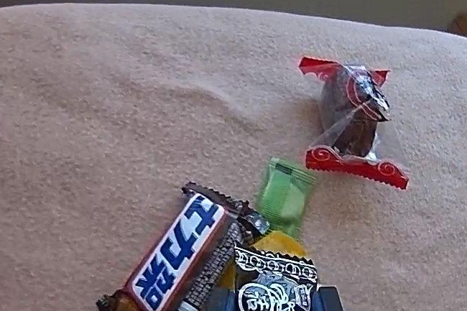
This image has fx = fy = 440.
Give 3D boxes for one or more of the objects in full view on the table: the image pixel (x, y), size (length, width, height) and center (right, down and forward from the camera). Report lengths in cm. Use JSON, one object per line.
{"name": "red clear snack packet", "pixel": [358, 138], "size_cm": [6.8, 6.5, 3.5], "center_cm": [6.6, -1.9, 22.7]}

